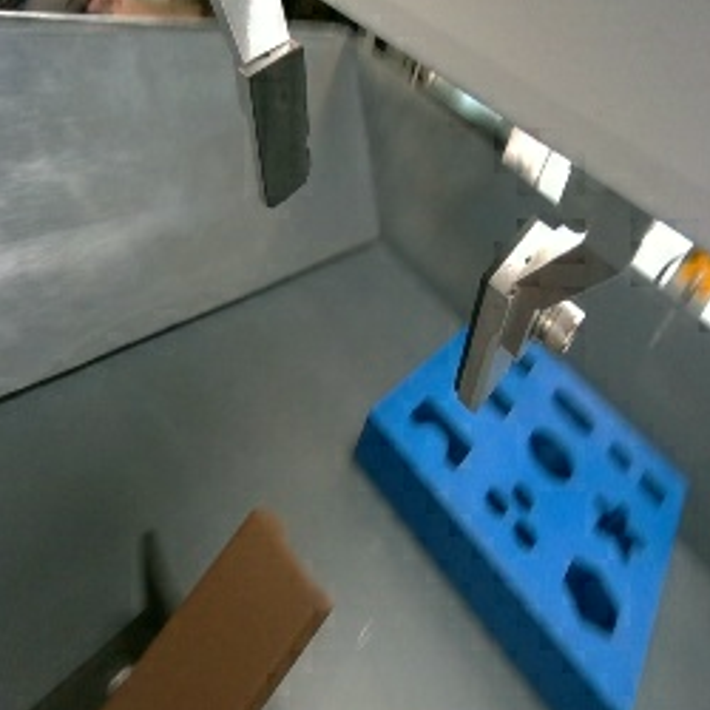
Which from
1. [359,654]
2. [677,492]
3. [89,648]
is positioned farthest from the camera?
[677,492]

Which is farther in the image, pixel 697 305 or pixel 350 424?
pixel 697 305

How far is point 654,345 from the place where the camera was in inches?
17.52

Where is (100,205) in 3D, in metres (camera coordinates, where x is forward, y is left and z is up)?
(0.372, 0.217, 0.095)

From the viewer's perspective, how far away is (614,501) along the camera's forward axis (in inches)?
15.13

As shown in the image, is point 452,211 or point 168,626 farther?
point 452,211

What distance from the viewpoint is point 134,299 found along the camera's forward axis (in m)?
0.39

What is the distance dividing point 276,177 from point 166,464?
0.803 feet

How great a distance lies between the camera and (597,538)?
0.35m

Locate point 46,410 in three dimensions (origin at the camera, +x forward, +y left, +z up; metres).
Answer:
(0.331, 0.235, -0.032)

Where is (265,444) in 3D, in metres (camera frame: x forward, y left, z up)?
(0.374, 0.076, -0.057)

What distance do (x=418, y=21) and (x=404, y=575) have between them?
316 millimetres

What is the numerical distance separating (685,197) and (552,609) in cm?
29.7

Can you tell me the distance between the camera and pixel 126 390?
1.188ft

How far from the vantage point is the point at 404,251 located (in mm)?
594

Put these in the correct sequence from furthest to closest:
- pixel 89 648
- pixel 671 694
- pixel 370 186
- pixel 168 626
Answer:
pixel 370 186
pixel 671 694
pixel 89 648
pixel 168 626

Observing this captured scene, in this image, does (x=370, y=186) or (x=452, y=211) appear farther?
(x=370, y=186)

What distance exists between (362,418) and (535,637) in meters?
0.19

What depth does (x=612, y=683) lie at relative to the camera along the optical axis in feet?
0.94

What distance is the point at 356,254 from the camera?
0.58m

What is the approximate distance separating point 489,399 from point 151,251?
0.33 meters

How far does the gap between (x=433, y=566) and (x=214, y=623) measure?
207 millimetres

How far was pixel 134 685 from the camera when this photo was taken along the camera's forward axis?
19.3 cm
